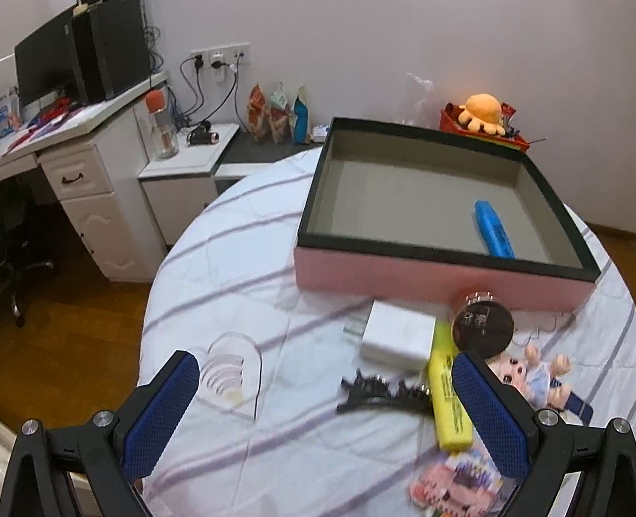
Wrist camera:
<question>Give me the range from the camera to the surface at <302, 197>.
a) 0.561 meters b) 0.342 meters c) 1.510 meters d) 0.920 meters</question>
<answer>b</answer>
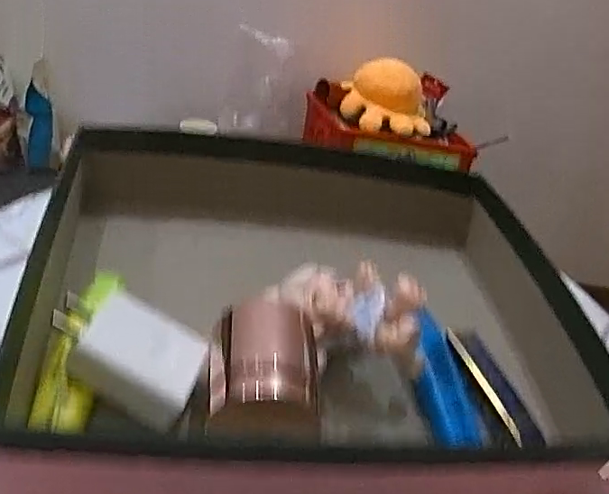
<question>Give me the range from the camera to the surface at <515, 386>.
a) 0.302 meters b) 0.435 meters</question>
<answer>a</answer>
